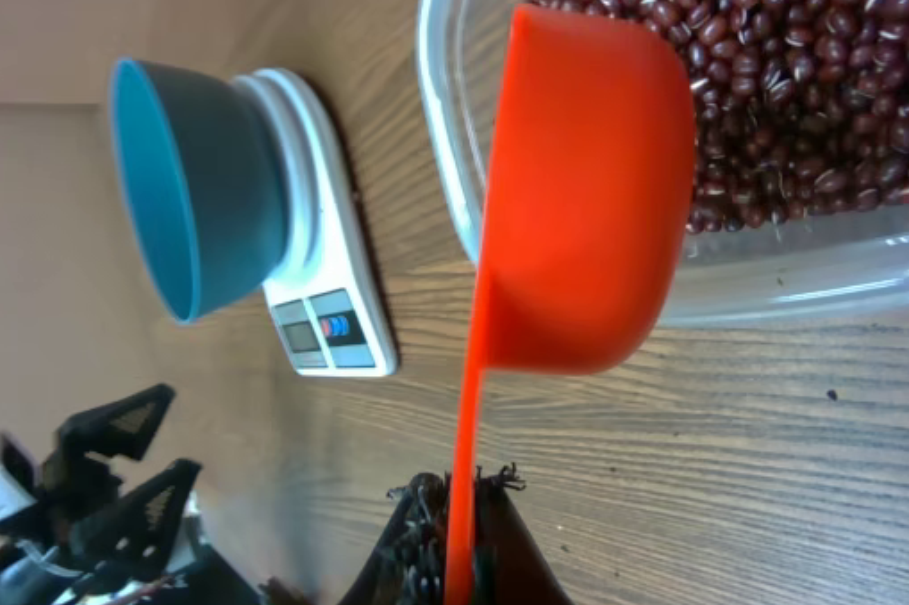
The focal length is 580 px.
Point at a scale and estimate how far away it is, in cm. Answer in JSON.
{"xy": [322, 295], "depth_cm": 39.5}
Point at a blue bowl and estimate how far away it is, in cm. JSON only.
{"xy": [202, 190], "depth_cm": 30.8}
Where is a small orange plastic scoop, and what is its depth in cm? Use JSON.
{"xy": [592, 147], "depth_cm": 9.4}
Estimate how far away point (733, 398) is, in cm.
20.4
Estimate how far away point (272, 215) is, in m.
0.349
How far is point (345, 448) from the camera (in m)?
0.479
